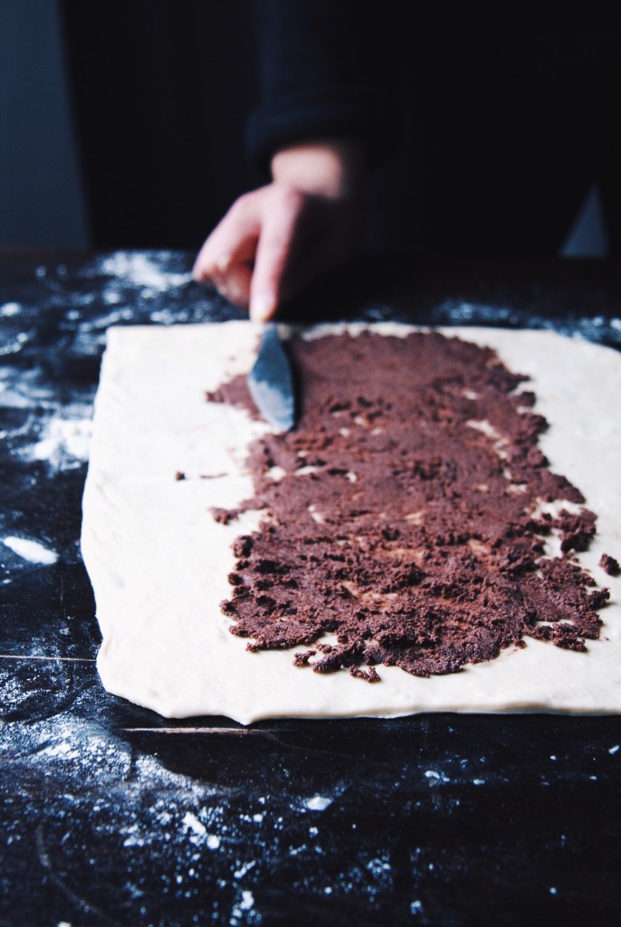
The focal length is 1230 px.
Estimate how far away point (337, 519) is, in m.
0.85
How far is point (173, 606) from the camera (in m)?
0.79
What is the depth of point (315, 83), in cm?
113.8
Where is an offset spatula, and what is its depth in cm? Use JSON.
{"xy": [273, 382], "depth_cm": 97.8}
